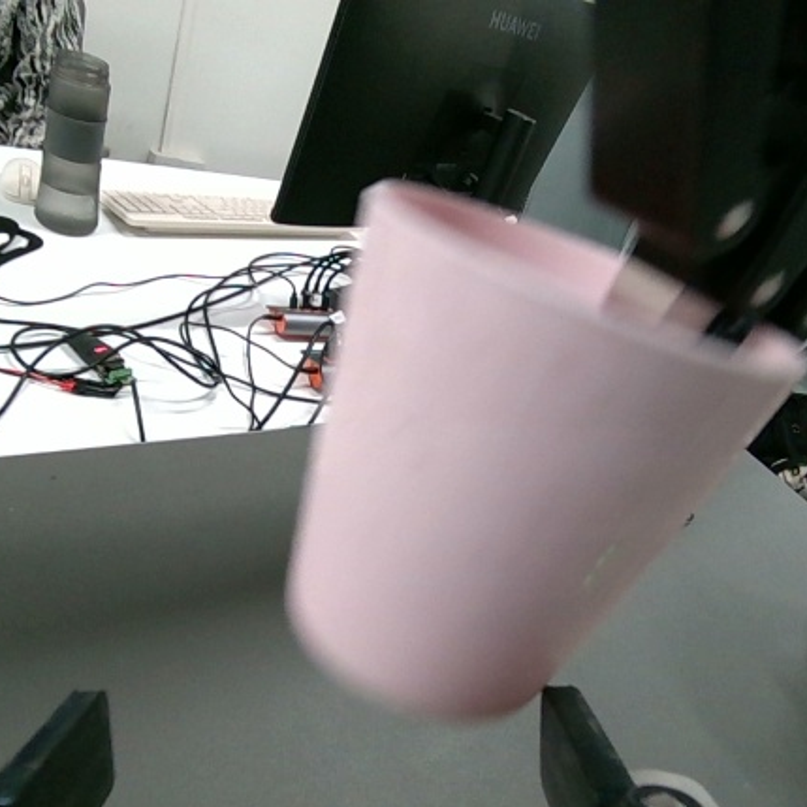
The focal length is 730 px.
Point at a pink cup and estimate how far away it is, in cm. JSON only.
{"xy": [537, 409], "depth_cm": 13.2}
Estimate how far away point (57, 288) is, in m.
0.87
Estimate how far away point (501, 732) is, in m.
0.59
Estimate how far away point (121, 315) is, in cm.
87.2
